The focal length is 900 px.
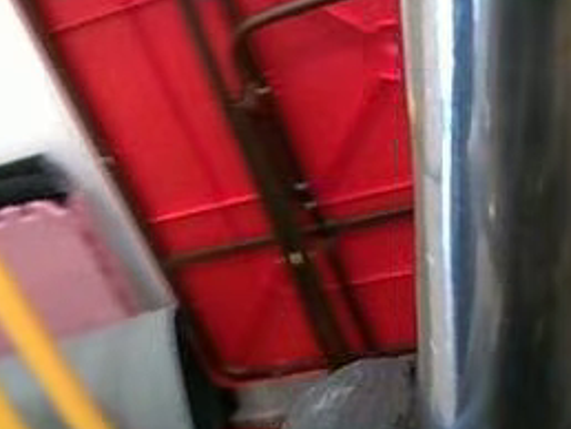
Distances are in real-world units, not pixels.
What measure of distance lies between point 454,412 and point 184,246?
1.224m

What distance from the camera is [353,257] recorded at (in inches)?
47.77

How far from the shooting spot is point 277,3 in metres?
1.077

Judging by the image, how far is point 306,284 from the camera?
1176mm

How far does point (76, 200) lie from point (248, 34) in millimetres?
404

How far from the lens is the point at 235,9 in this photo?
1.085 metres

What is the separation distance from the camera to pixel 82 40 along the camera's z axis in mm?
1174

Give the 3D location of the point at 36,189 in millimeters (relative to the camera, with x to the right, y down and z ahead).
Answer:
(-346, -36, 1337)

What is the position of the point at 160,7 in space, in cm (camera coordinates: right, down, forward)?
(-14.7, -24.9, 112.3)

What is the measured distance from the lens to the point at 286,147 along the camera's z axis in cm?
114.7

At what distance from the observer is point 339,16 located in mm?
1063

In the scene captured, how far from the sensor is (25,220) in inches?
51.95
